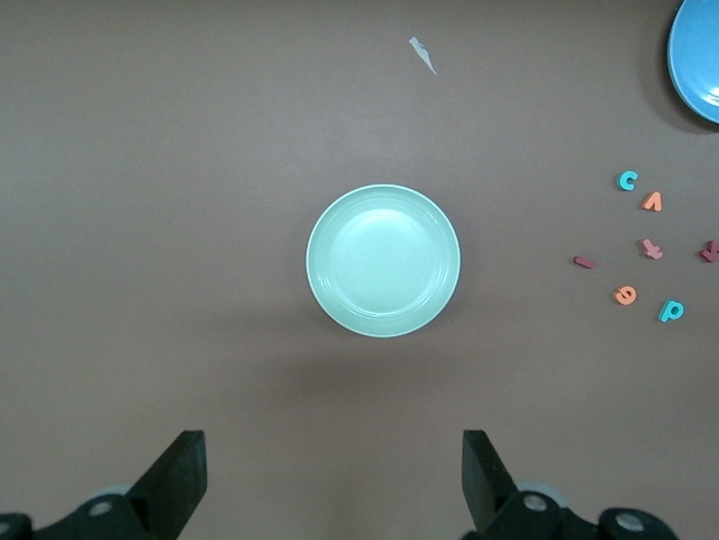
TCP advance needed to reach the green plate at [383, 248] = 42.0 cm
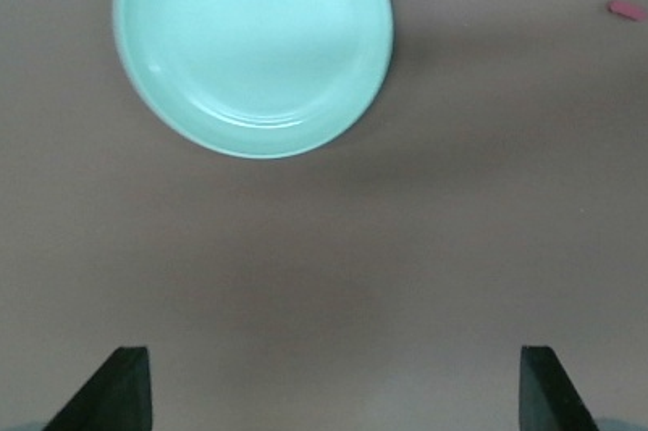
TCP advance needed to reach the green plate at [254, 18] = 31.3 cm
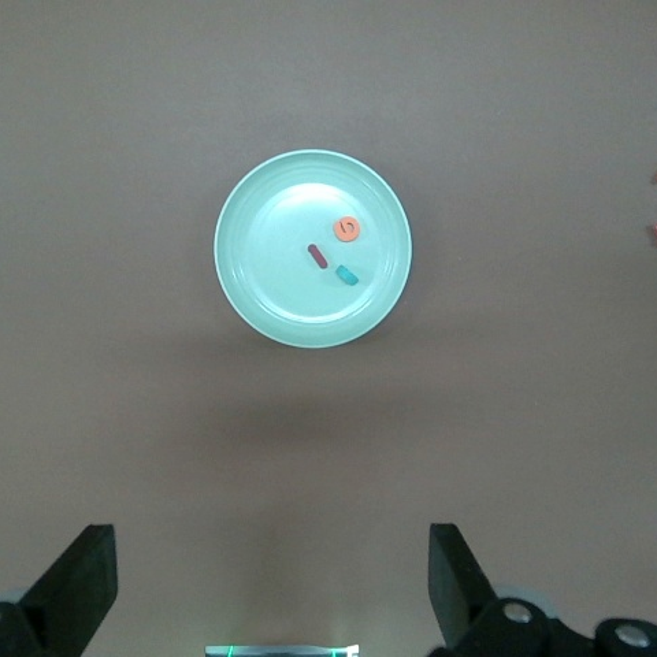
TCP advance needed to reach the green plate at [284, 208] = 39.1 cm
